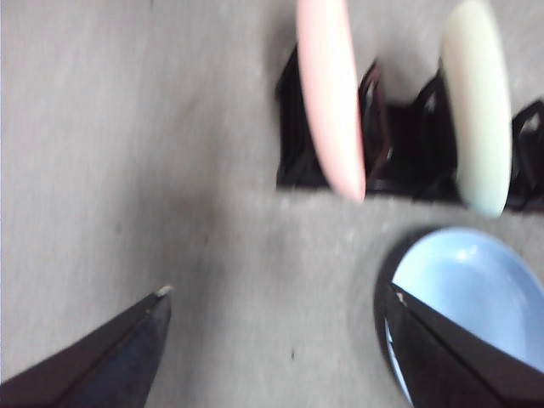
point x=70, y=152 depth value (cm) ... 33.3
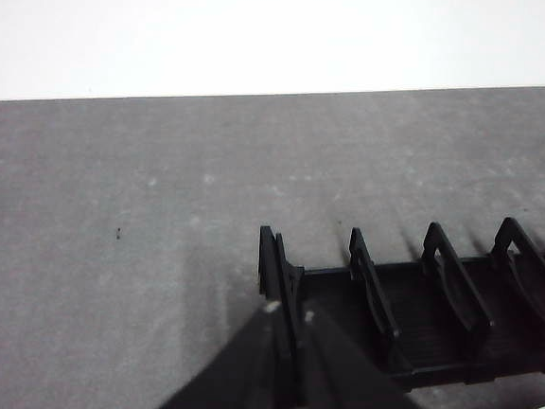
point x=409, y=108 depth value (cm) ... 66.6
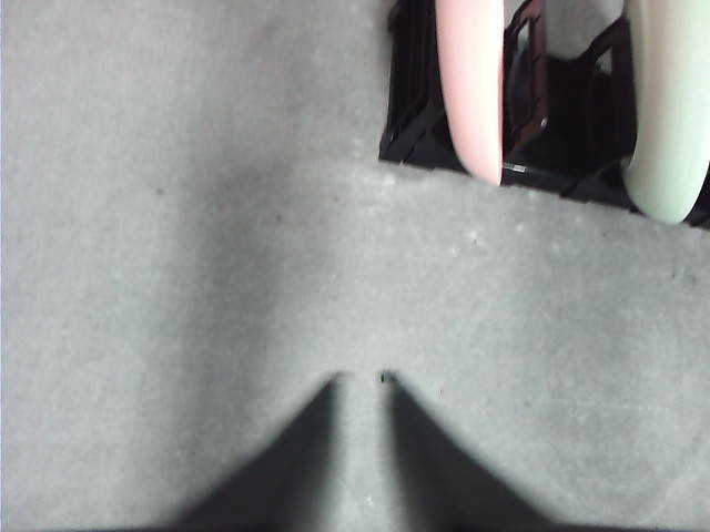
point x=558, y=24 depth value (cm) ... 44.8
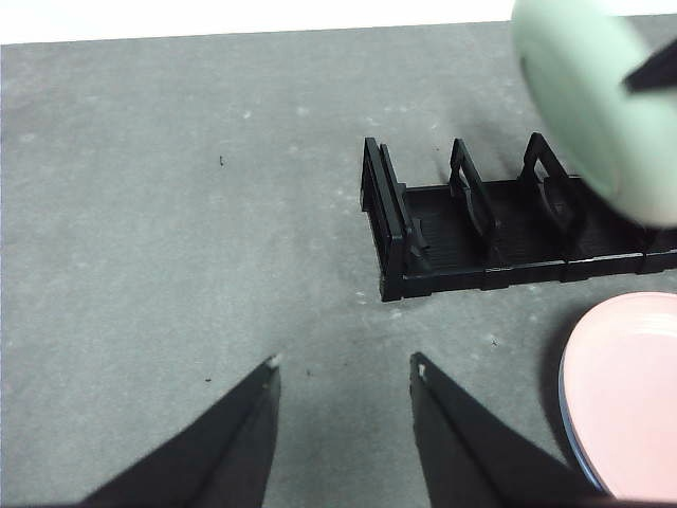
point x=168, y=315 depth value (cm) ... 38.1
